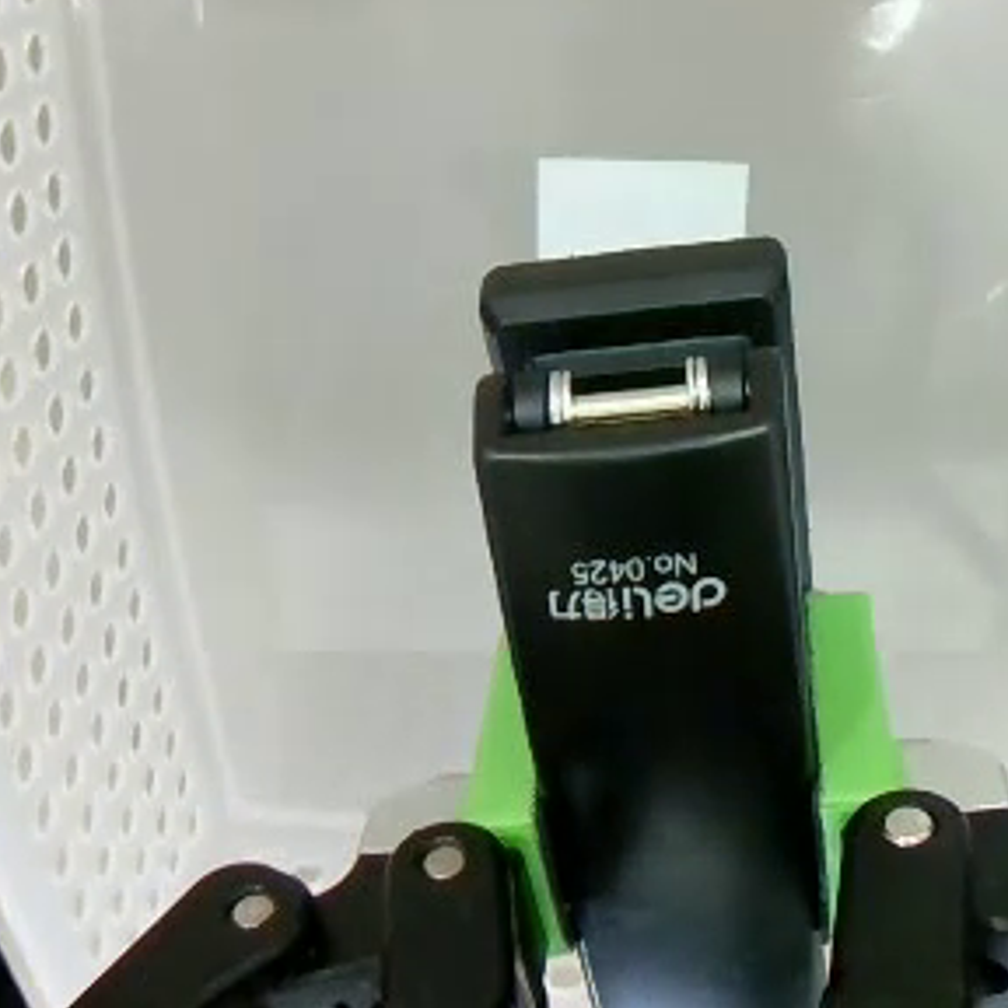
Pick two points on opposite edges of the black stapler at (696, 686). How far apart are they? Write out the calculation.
Real span ≈ 2.7 cm
Endpoints: (524, 699), (813, 678)
Span in the image = sqrt((813 - 524)^2 + (699 - 678)^2) = 290 px
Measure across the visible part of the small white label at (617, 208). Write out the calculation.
Real span ≈ 3.5 cm
Endpoints: (537, 208), (747, 208)
Span in the image = 747 - 537 = 210 px
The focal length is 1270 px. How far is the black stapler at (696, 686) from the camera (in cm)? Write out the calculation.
Distance = focal length * real span / span in the image = 1270 * 2.7 / 290 = 11.8 cm
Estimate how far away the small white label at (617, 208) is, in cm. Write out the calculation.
Distance = focal length * real span / span in the image = 1270 * 3.5 / 210 = 21.2 cm
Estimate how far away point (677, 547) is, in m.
0.11
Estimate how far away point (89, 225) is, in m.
0.21
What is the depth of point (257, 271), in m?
0.22
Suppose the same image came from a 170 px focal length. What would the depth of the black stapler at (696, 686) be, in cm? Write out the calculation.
Distance = focal length * real span / span in the image = 170 * 2.7 / 290 = 1.6 cm
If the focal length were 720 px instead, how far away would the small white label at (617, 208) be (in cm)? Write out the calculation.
Distance = focal length * real span / span in the image = 720 * 3.5 / 210 = 12.0 cm
